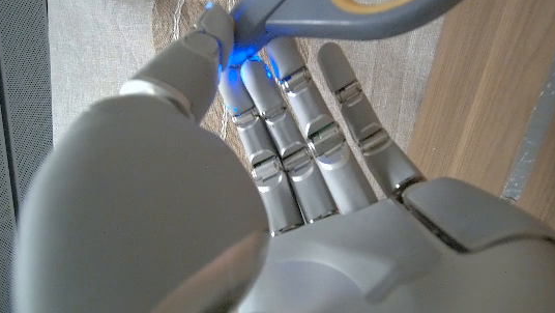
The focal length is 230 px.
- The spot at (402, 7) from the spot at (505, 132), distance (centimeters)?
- Close to 23.1 cm.
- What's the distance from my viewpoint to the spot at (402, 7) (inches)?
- About 2.5 in.
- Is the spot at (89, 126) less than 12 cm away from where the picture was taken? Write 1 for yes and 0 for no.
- 1
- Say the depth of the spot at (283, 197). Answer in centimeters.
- The depth is 12.2 cm.
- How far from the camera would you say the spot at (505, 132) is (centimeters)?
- It's 20.5 cm away.
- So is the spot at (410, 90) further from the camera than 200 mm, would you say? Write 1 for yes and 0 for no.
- 1
